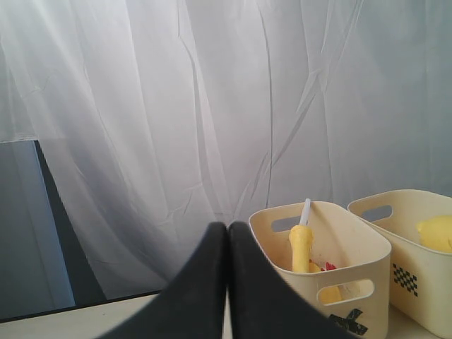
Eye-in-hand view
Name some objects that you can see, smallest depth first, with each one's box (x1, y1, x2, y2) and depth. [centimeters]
yellow object: [417, 215, 452, 253]; 49.5 cm
beige plastic bin: [348, 190, 452, 339]; 50.6 cm
yellow object: [309, 262, 342, 304]; 53.5 cm
yellow object: [289, 225, 314, 273]; 59.3 cm
beige plastic bin: [249, 202, 391, 339]; 59.3 cm
white plastic curtain: [0, 0, 452, 297]; 79.5 cm

